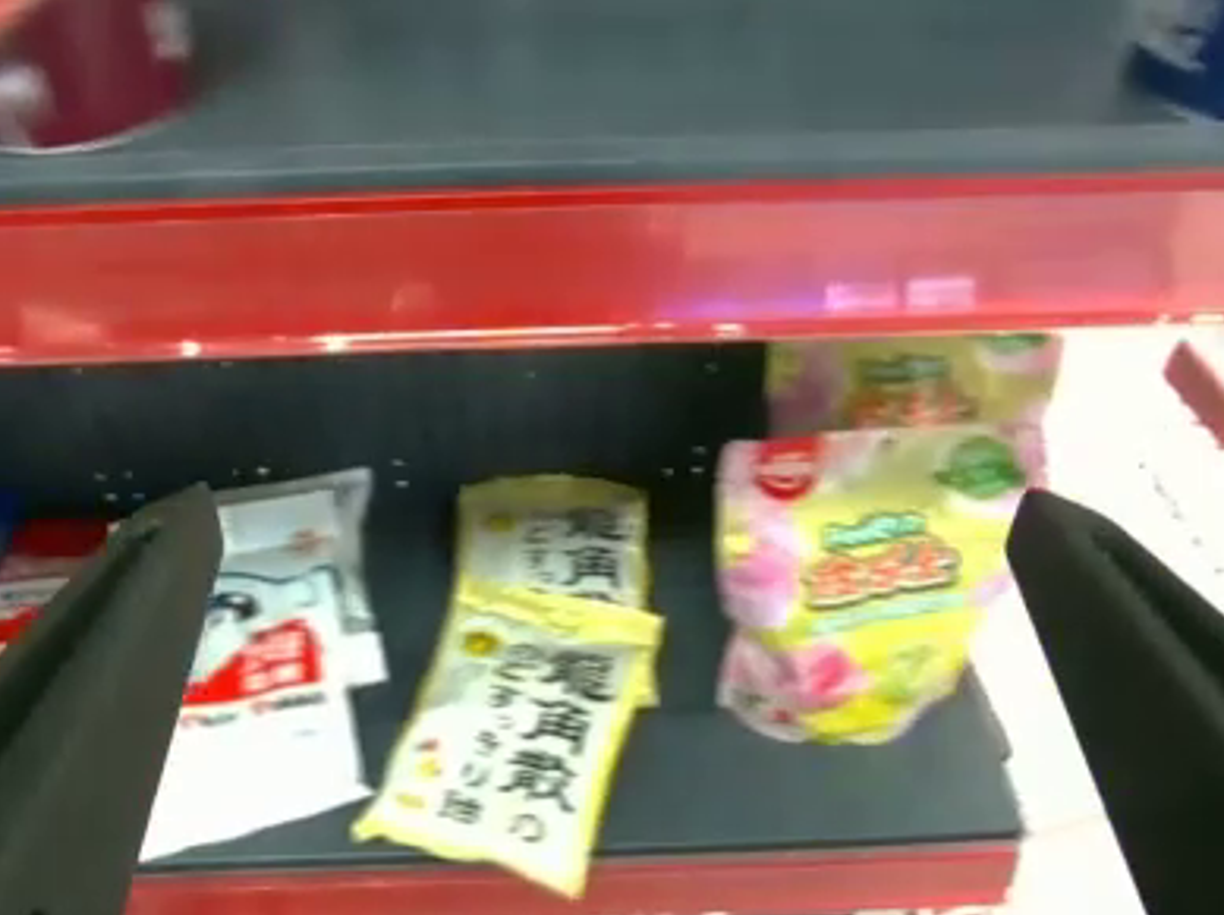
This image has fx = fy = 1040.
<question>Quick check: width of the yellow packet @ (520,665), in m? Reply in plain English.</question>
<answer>The span of the yellow packet @ (520,665) from edge to edge is 0.12 meters.</answer>
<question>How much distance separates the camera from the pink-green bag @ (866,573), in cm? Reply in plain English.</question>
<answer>Along the camera's viewing axis, the pink-green bag @ (866,573) is 54 centimeters out.</answer>
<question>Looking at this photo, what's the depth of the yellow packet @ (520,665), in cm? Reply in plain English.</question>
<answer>The yellow packet @ (520,665) lies at roughly 63 centimeters from the camera.</answer>
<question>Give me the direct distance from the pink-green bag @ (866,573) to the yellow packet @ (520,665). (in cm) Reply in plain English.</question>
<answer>The real-world distance between the pink-green bag @ (866,573) and the yellow packet @ (520,665) is approximately 21 centimeters.</answer>
